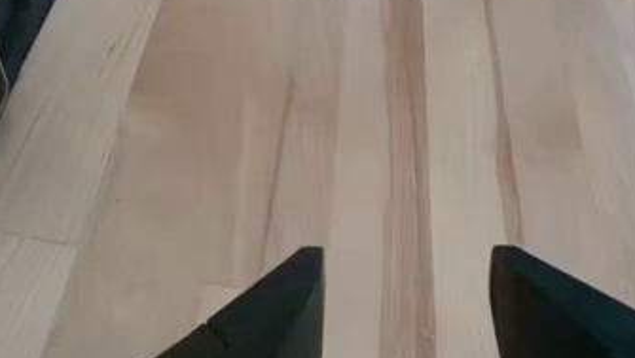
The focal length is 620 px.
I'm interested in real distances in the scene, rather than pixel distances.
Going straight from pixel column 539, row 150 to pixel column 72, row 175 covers 224 mm.
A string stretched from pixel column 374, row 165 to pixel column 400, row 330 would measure 77 mm.
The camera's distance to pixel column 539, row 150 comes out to 318 mm.
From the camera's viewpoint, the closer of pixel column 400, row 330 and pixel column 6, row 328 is pixel column 6, row 328.
